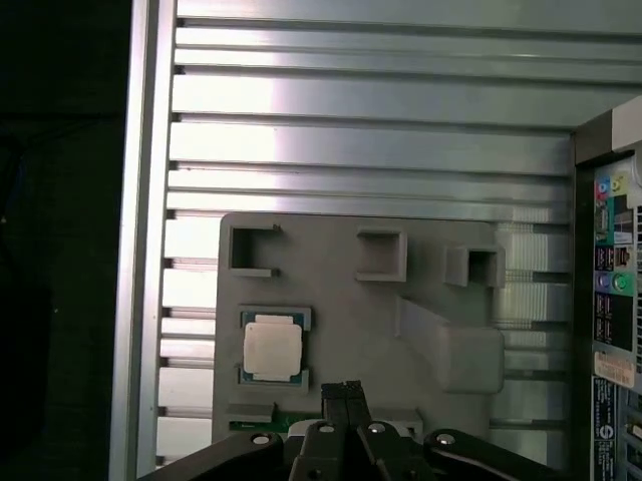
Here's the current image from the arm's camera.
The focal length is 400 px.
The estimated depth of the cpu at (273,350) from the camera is 298 mm.
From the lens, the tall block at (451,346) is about 174 mm away.
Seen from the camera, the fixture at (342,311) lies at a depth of 313 mm.
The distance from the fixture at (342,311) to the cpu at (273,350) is 61 mm.
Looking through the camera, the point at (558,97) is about 323 mm away.
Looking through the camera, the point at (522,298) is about 320 mm away.
